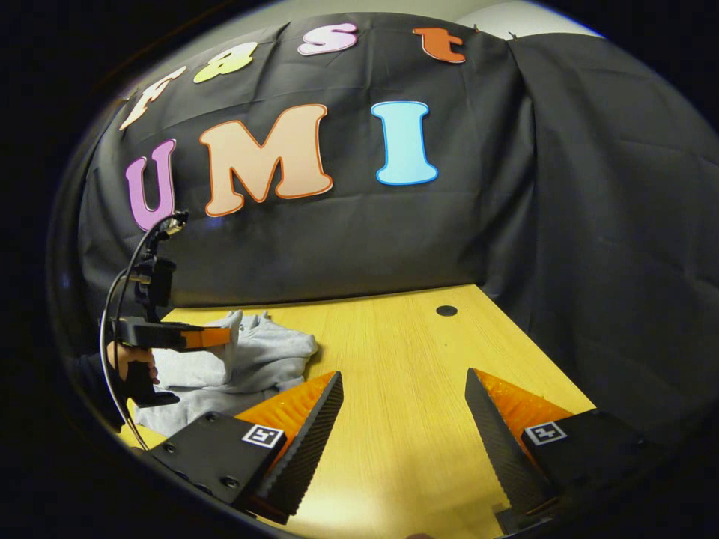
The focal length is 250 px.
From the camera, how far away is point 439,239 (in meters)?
0.669

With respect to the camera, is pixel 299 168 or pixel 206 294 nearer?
pixel 299 168

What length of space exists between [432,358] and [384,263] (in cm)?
35.3

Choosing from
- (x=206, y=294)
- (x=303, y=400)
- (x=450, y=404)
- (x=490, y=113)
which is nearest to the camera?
(x=303, y=400)

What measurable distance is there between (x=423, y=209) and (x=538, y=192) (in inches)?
17.02

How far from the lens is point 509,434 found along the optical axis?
0.194 feet

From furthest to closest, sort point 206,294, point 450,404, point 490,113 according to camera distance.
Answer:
1. point 206,294
2. point 490,113
3. point 450,404

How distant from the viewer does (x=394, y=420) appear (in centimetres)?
30.1

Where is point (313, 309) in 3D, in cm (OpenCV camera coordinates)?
(-14.2, 13.5, 71.4)

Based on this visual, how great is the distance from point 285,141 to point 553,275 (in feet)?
3.174

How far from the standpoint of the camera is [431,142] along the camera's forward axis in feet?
1.923

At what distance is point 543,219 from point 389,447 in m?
0.845

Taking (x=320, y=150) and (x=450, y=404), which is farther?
(x=320, y=150)

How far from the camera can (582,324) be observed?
19.77 inches

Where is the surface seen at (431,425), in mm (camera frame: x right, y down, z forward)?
(94, 265, 276)

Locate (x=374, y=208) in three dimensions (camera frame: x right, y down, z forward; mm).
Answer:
(36, -191, 648)

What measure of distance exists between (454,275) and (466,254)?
0.084 meters

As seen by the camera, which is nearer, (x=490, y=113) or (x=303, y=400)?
(x=303, y=400)

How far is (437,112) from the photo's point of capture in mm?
555

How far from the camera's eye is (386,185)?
0.628 metres

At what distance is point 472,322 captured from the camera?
52.4 cm

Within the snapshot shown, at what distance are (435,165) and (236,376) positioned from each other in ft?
2.544

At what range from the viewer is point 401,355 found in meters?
0.459
